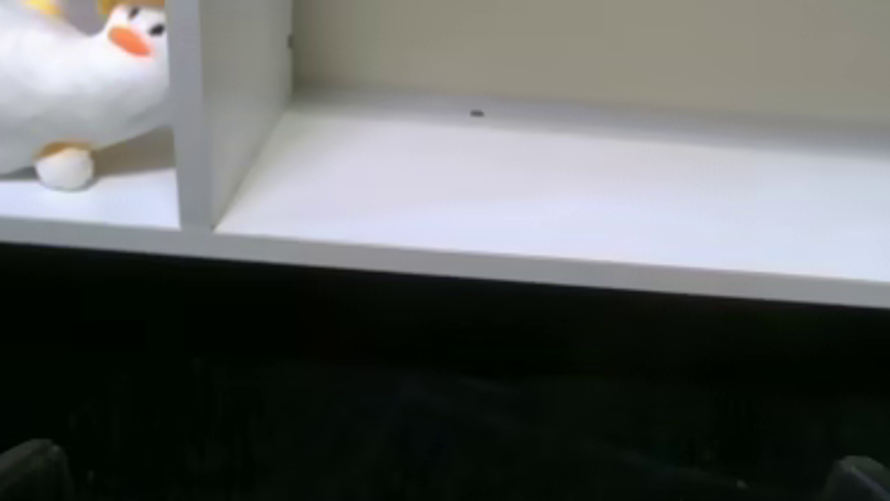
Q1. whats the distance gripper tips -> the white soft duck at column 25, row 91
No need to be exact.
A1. 13 in

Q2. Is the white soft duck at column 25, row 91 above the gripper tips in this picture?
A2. yes

